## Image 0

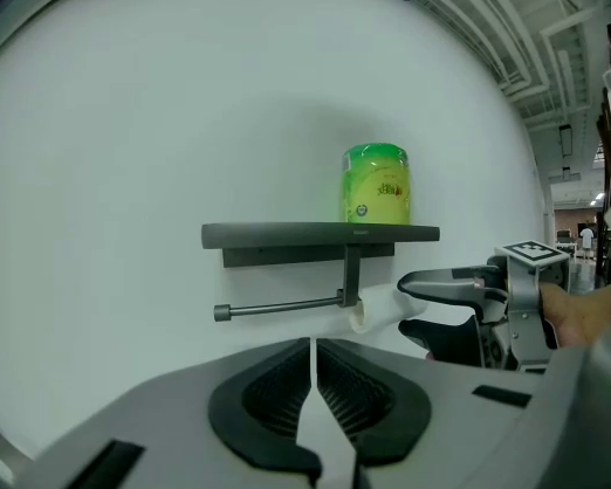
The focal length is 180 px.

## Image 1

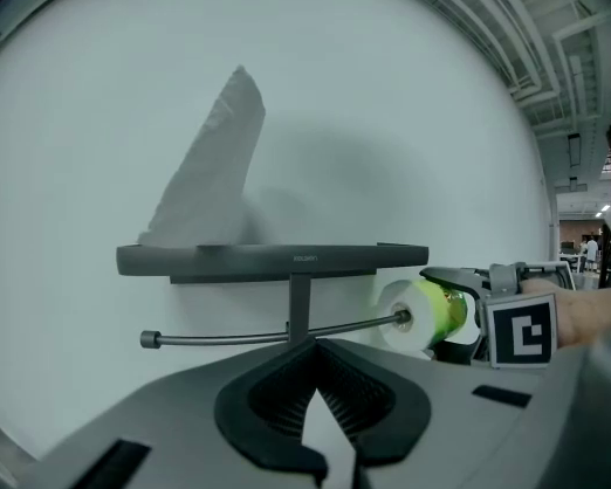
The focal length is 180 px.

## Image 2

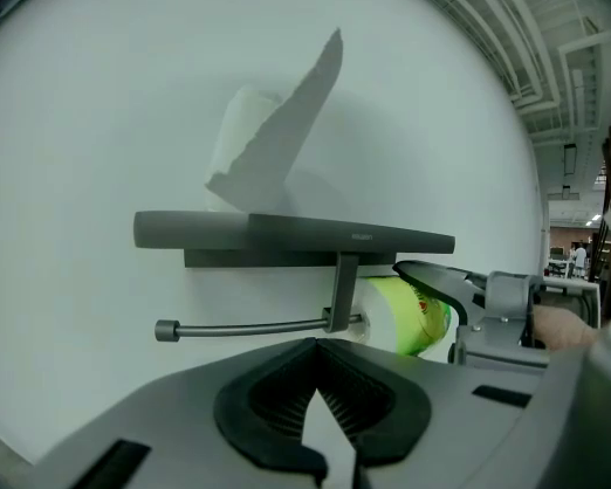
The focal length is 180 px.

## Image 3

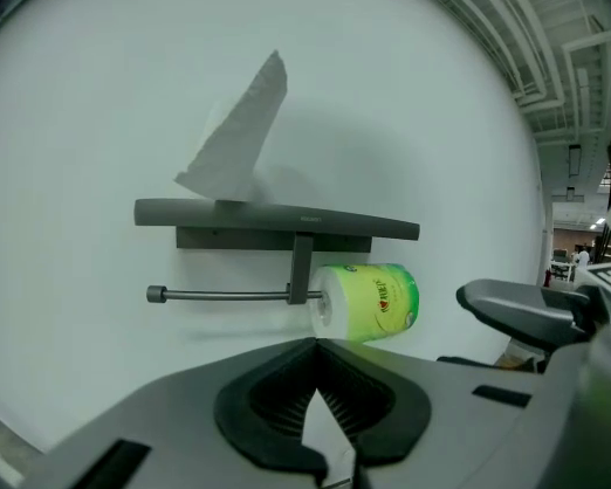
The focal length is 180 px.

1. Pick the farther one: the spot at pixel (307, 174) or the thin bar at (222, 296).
The spot at pixel (307, 174) is the farther one.
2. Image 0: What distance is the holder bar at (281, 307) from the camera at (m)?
0.170m from the camera.
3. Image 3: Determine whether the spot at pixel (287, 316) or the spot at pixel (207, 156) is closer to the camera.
The spot at pixel (207, 156) is nearer the lens.
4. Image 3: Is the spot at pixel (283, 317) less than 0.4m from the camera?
Yes.
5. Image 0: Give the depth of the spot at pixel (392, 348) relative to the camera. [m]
Depth: 0.312m.
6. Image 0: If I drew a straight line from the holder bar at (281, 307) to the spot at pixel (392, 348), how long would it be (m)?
That's roughly 0.296m.
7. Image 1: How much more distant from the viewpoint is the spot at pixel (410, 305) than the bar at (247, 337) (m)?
Approximately 0.043m.
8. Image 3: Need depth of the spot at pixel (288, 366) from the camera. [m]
About 0.074m.
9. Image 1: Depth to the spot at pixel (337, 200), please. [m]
Around 0.236m.
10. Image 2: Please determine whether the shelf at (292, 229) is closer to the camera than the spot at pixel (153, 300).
Yes.
